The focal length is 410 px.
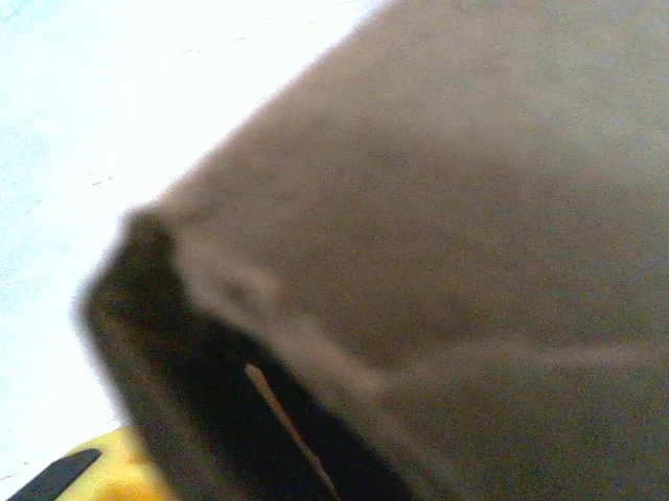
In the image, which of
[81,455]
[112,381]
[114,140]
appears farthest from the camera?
[114,140]

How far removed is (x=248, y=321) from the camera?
0.145 metres

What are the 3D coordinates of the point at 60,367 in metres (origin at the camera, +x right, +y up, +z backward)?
(-0.088, -0.038, -0.133)

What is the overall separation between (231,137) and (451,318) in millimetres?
110

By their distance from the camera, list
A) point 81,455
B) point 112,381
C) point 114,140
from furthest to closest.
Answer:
point 114,140, point 112,381, point 81,455

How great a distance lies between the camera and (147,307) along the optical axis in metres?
0.144

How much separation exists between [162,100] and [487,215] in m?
0.137

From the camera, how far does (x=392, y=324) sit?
5.83 inches

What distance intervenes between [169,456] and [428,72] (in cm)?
17.2

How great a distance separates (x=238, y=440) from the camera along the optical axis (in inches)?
2.59

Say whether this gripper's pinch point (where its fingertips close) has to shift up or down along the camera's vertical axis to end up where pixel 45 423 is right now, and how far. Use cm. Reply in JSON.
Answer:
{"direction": "down", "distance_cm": 1.9}

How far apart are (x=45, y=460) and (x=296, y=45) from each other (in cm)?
18.1

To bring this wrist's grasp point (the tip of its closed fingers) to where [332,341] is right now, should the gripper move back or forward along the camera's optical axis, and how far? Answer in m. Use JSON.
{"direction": "forward", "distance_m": 0.052}

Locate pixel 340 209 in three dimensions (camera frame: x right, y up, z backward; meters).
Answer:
(0.004, 0.016, -0.158)

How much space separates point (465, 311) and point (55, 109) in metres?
0.173

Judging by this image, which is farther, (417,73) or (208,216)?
(417,73)

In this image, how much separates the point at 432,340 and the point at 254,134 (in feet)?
0.346

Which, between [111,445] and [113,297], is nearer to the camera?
[111,445]

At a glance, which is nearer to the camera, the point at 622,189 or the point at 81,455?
the point at 81,455

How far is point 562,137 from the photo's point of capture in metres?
0.170

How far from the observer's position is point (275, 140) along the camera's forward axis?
6.49 inches

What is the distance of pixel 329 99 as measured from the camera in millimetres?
172

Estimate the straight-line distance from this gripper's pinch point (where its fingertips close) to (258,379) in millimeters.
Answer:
54

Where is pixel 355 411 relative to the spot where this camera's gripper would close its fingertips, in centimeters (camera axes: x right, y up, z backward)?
(0.9, -1.9, -4.7)

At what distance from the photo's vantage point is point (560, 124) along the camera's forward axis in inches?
6.77

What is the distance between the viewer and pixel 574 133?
0.561 feet

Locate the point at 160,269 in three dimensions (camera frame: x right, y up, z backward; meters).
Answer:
(-0.061, -0.006, -0.148)
